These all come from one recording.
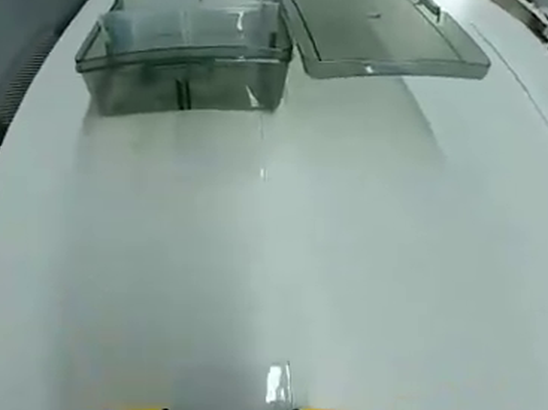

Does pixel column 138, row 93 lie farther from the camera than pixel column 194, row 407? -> Yes.
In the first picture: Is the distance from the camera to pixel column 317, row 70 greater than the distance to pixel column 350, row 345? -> Yes.
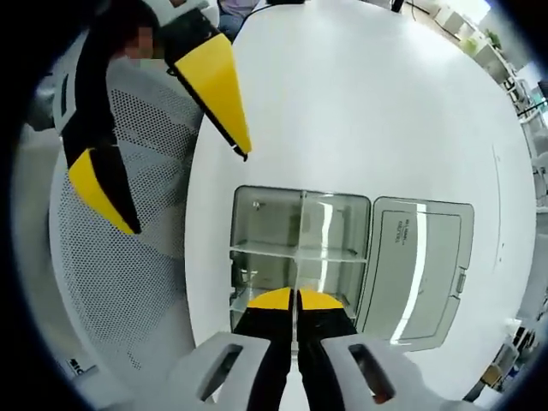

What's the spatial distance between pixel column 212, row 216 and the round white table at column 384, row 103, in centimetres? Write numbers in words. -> Twenty-seven centimetres.
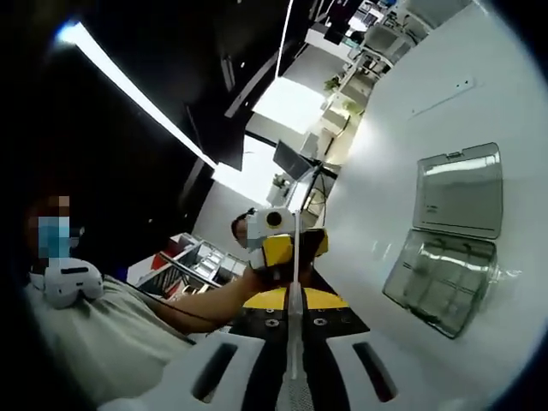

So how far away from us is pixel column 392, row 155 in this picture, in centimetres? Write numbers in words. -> Forty-eight centimetres.
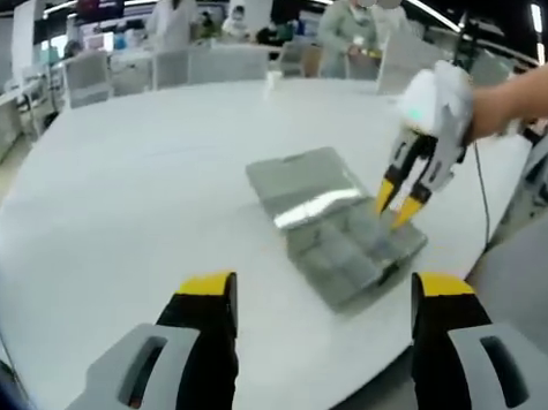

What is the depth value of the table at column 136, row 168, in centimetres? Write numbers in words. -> Forty-seven centimetres.
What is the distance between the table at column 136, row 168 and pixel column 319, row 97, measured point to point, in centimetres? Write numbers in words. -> Seventy-nine centimetres.
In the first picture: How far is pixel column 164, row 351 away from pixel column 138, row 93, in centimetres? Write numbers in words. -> Fourteen centimetres.
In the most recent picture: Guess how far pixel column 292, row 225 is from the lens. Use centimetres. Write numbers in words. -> Thirty-two centimetres.
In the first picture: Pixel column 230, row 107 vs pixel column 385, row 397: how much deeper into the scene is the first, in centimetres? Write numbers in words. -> Six centimetres.
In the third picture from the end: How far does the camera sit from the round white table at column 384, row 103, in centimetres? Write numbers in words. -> Twenty centimetres.
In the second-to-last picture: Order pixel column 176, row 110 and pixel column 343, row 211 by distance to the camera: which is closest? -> Pixel column 343, row 211.
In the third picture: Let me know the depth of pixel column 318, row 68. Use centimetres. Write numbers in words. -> Four hundred thirty-two centimetres.
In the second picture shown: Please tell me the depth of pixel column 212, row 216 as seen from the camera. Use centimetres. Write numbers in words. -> Twenty centimetres.
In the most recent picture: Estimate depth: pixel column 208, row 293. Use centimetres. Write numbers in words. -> Nine centimetres.
